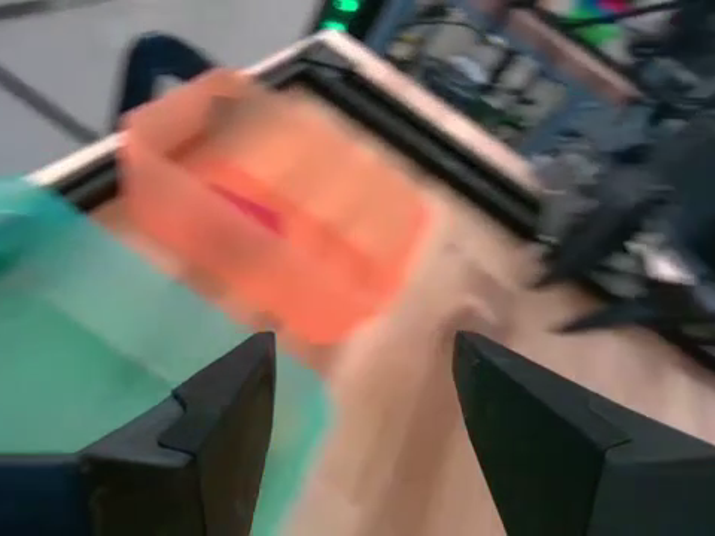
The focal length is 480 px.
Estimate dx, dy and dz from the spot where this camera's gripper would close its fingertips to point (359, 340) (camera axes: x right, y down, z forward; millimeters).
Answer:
(-2, 30, 222)

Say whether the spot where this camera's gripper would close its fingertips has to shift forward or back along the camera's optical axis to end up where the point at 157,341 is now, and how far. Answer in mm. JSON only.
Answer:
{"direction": "forward", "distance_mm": 135}

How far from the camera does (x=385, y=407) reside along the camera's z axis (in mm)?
308

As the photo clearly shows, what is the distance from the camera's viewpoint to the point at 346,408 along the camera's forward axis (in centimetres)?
29.4

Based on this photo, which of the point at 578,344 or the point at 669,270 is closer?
the point at 669,270

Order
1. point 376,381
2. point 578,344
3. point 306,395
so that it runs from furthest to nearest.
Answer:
1. point 578,344
2. point 376,381
3. point 306,395

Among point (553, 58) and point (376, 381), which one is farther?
point (553, 58)

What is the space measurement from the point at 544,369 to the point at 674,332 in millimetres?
539

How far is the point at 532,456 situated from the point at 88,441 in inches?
8.33

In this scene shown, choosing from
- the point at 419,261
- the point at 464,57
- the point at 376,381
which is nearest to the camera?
the point at 376,381

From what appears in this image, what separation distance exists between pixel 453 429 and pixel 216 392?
0.278 m

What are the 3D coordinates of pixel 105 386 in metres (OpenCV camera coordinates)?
(-0.126, 0.059, 0.232)

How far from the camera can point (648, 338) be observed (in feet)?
1.694

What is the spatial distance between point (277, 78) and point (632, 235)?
33.2 centimetres

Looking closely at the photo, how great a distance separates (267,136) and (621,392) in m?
0.377

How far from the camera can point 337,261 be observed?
37.1 cm

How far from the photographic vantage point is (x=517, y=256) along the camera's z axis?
0.498 m

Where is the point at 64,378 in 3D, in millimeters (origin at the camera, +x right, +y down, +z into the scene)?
(-143, 54, 225)

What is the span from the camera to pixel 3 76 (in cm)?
143.6

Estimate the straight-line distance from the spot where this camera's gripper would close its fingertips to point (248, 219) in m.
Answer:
0.171

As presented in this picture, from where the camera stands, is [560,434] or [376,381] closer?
[560,434]

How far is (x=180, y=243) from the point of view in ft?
0.980

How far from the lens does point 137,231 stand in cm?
29.9

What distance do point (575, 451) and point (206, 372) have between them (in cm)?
5.7

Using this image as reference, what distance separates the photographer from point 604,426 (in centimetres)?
6.6

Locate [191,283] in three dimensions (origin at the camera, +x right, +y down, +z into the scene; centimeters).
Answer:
(-10.3, 1.0, 29.2)

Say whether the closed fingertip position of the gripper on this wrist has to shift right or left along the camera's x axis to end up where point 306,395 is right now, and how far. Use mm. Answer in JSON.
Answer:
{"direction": "left", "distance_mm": 27}
